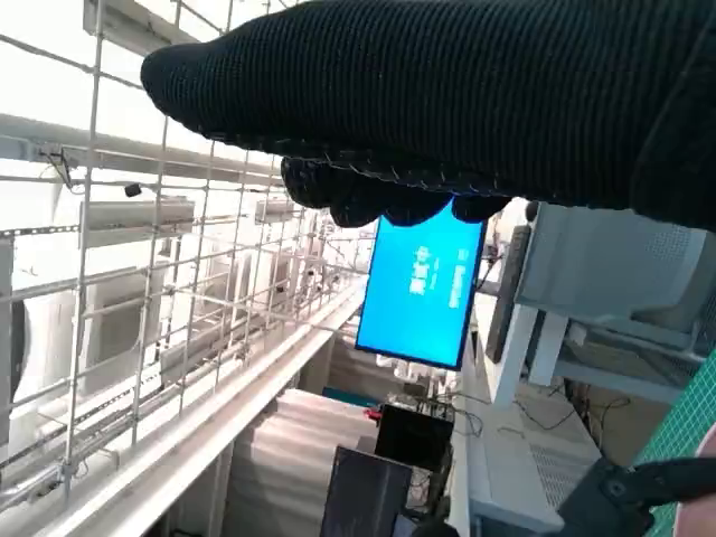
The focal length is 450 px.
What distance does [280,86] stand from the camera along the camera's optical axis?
0.065 m

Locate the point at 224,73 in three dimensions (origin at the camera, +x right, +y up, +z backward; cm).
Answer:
(-2.0, 3.0, -6.9)

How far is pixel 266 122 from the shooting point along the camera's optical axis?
0.224 feet

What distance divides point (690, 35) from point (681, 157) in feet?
0.041

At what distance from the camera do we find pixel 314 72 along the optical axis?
6.2 centimetres

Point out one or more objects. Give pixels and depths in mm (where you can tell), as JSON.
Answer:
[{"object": "blue screen", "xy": [420, 291]}, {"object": "glove", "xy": [448, 101], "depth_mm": 57}]

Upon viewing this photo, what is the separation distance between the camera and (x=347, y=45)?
2.37 inches

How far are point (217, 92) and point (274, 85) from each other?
0.034ft

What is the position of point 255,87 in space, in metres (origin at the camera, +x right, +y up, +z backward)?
(-0.015, 0.027, -0.066)

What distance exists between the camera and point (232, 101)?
0.225 ft

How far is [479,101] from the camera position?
0.185ft

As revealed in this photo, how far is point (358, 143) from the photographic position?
0.064 m

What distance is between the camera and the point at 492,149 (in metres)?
0.058

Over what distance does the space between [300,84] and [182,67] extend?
2.2 cm

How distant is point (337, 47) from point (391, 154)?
0.016m
